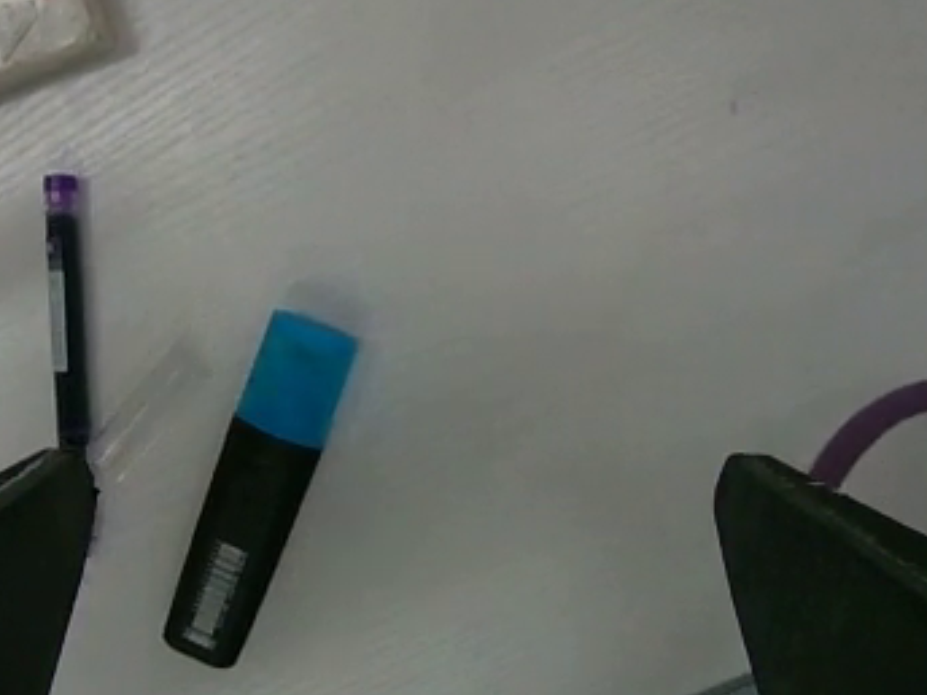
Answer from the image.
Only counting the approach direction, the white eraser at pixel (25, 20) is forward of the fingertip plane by 17.8 centimeters.
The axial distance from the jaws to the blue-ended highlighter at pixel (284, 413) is 9.2 centimeters.
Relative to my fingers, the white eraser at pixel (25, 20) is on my left.
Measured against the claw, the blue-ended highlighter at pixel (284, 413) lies left.
